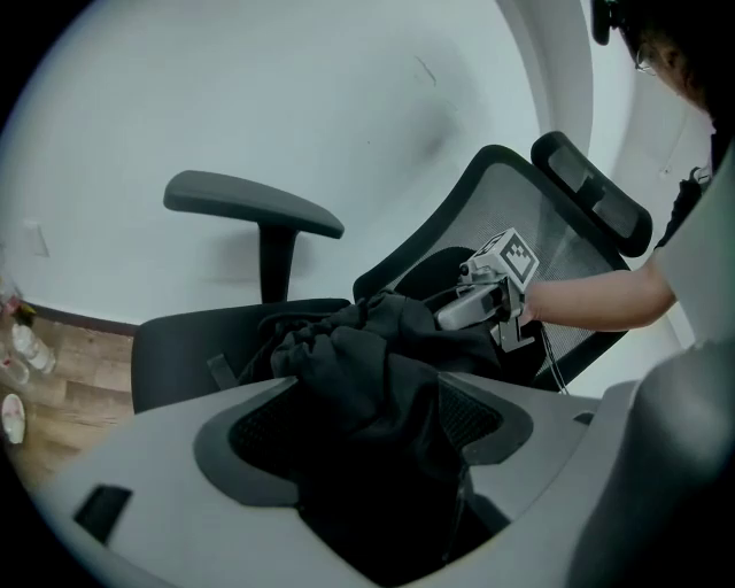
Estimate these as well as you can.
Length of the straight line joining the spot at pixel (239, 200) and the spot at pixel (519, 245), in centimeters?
35.1 centimeters
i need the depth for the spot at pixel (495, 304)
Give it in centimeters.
18.6 centimeters
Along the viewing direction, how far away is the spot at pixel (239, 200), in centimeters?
14.3 centimeters
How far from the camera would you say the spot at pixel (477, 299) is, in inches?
7.0 inches
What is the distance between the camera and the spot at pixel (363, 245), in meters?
0.447 meters
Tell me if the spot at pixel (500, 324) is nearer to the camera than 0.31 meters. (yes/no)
yes
